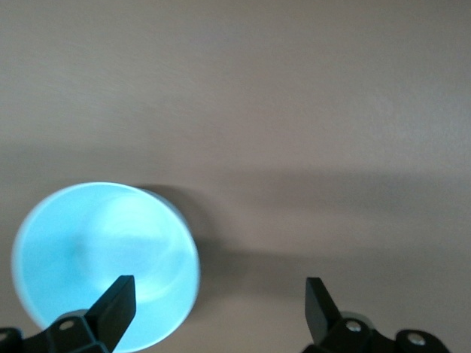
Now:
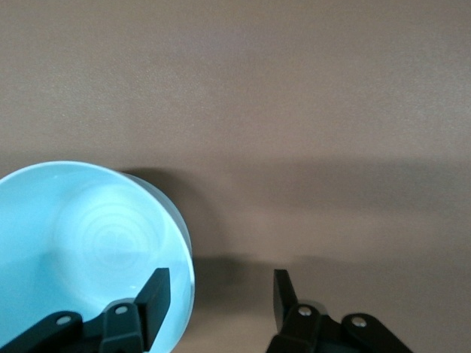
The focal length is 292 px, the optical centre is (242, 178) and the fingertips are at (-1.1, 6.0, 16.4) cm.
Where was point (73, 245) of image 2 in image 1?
[96, 242]
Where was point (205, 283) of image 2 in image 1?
[210, 270]
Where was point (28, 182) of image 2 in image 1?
[66, 198]
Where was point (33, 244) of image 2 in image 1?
[63, 242]
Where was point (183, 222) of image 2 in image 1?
[191, 226]
